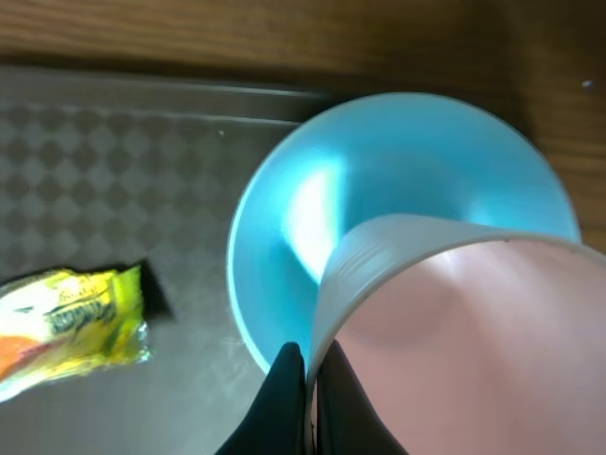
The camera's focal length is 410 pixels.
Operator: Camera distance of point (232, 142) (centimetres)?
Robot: Roughly 19.1 centimetres.
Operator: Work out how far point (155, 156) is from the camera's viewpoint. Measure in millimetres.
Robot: Estimated at 195 millimetres.
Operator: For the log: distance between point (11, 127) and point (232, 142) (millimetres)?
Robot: They're about 111 millimetres apart.
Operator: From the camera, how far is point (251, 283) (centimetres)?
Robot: Roughly 15.6 centimetres.
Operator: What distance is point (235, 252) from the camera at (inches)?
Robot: 5.8 inches.
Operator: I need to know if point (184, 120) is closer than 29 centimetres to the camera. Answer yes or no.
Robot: yes
